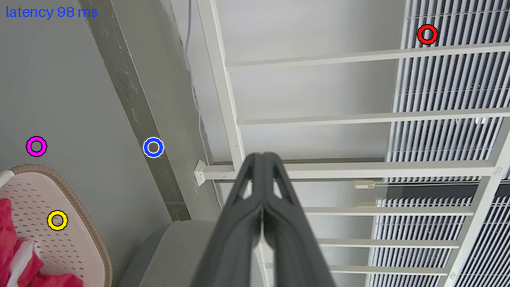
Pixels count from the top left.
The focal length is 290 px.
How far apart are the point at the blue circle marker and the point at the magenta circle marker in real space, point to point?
0.320m
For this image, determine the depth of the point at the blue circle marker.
0.790m
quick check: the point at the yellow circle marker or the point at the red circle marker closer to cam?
the point at the yellow circle marker
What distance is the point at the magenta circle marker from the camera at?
0.485m
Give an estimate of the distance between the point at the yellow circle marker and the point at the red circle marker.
0.879m
